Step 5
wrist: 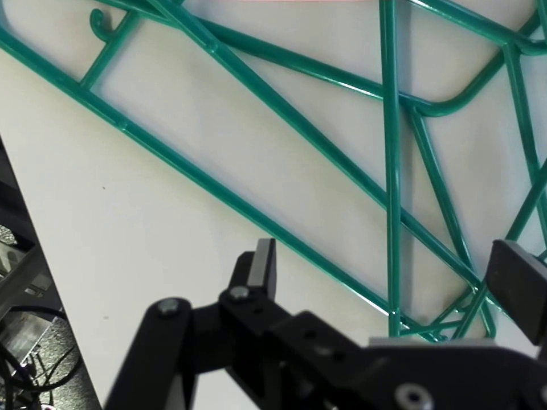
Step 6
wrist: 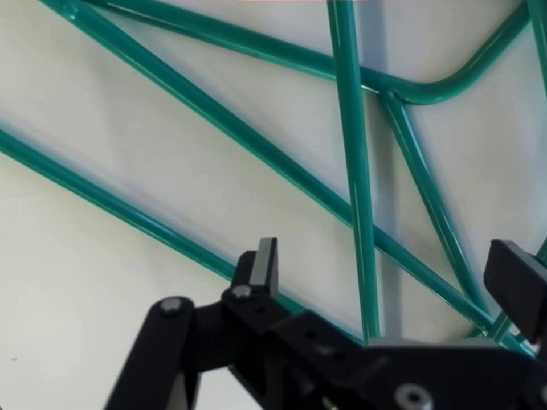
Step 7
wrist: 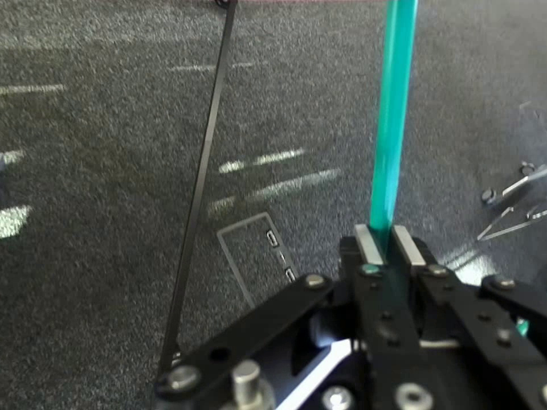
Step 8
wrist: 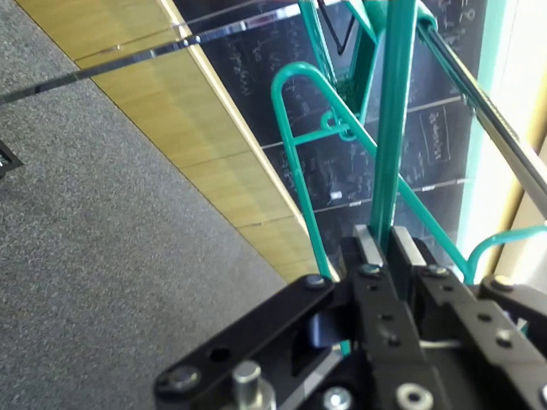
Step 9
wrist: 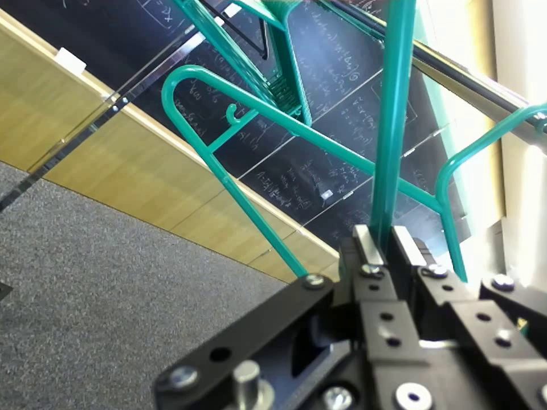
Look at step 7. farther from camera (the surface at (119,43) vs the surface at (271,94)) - the surface at (271,94)
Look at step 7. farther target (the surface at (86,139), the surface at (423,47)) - the surface at (423,47)
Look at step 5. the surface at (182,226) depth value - 256 mm
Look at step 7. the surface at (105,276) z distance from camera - 1121 mm
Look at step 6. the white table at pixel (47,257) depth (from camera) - 201 mm
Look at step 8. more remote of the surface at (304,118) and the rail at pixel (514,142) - the surface at (304,118)
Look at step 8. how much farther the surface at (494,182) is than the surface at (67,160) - 1394 mm
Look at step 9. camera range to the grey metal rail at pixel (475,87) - 333 mm
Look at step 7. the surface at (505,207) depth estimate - 2101 mm
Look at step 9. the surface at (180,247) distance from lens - 3108 mm
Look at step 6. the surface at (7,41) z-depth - 156 mm
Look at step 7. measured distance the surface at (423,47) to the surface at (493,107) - 622 mm
